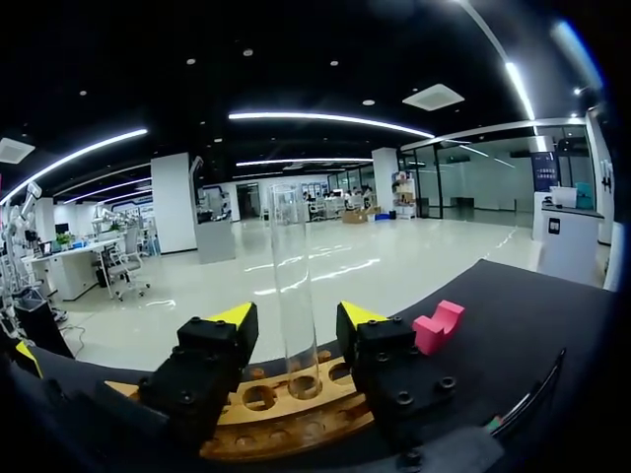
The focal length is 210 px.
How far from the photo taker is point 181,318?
163.3 cm

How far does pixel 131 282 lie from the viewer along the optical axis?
216.6 cm

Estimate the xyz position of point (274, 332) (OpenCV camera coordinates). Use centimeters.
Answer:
(-22.1, 81.4, 149.2)

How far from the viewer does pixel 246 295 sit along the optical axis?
2203mm

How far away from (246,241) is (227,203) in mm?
1528

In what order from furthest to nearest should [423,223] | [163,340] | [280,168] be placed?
1. [280,168]
2. [423,223]
3. [163,340]

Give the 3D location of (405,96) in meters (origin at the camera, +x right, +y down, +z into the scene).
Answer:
(2.045, -2.652, 3.137)

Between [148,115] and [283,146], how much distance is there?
3659 mm

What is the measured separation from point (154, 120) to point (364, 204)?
6.18m

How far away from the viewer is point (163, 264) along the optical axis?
11.074 ft

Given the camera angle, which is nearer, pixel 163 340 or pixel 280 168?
pixel 163 340

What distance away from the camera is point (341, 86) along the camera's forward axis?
3061 millimetres

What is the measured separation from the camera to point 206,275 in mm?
2807

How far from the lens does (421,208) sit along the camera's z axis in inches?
218.03

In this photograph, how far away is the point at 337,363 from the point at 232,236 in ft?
11.89

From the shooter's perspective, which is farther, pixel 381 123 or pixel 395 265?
pixel 381 123

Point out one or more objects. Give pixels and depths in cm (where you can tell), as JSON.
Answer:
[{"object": "wooden rack", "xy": [297, 415]}, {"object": "clear test tube", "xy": [293, 286]}, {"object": "pink block", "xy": [439, 326], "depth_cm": 19.3}]

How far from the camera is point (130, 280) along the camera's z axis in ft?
7.00
